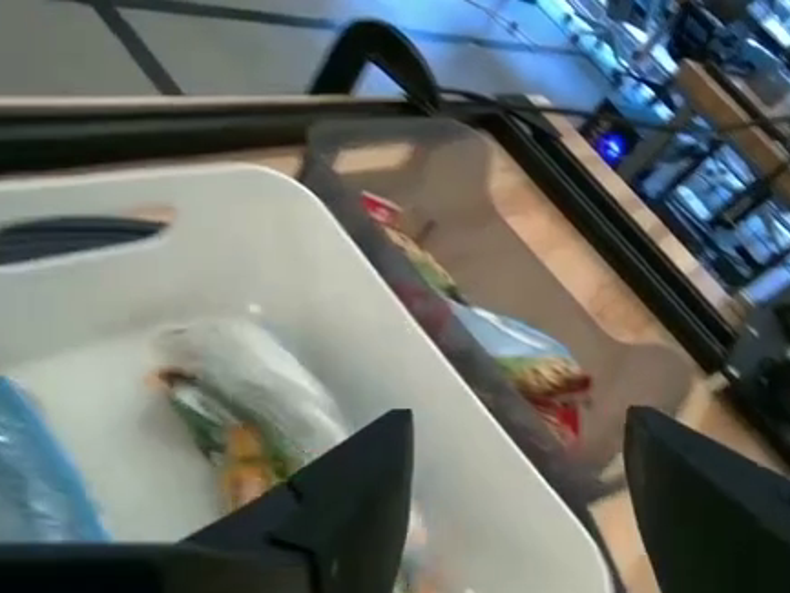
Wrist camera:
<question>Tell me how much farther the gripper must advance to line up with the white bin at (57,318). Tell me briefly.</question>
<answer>I'd say 84mm.</answer>
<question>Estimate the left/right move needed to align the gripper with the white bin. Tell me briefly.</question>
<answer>Roughly 144mm left.</answer>
